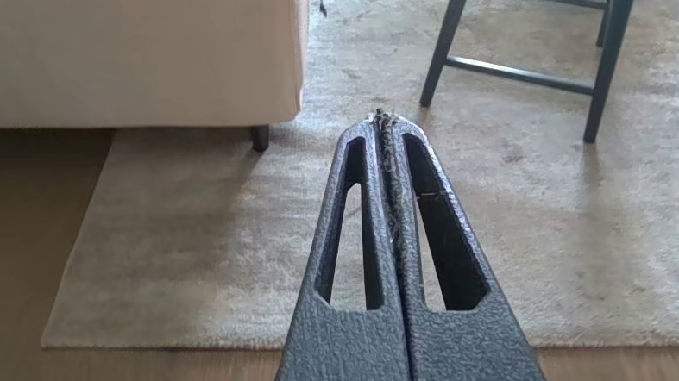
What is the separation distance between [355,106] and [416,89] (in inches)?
6.30

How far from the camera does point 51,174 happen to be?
3.898 feet

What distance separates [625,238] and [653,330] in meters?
0.18

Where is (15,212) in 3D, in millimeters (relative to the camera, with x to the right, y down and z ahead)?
(-661, 44, 1130)

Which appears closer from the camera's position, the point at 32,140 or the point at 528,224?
the point at 528,224

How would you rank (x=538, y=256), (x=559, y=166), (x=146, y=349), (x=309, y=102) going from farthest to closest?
1. (x=309, y=102)
2. (x=559, y=166)
3. (x=538, y=256)
4. (x=146, y=349)

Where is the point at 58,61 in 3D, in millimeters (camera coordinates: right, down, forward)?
(-487, -224, 944)

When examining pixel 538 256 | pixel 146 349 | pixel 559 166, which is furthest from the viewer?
pixel 559 166

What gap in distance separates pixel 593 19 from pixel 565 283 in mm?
850

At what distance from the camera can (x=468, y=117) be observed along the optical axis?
127.2 centimetres

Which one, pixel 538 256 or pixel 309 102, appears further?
pixel 309 102

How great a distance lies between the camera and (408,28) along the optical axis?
4.829 ft

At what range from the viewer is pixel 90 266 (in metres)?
1.04

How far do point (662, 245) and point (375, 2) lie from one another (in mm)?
954

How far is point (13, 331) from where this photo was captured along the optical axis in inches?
38.52

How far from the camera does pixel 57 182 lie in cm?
117.5

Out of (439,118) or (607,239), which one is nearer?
(607,239)

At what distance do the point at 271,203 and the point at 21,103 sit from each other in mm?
505

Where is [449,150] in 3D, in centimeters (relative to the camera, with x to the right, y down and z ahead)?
(23.8, -8.8, 120.9)

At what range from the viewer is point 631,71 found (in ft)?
4.48

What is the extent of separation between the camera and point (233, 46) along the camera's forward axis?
92.0 cm

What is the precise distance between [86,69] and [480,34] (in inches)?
38.75

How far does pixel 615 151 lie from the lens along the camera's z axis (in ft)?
3.95
